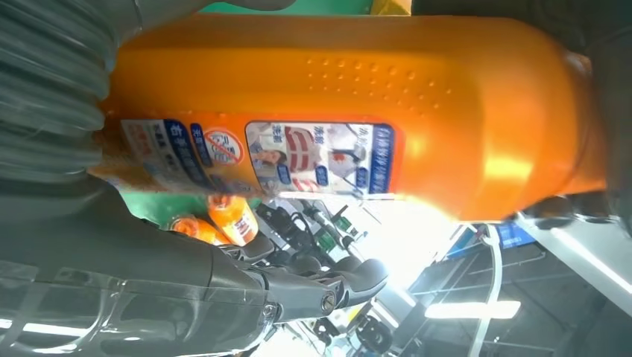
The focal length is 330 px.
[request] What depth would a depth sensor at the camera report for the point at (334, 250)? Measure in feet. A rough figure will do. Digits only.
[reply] 6
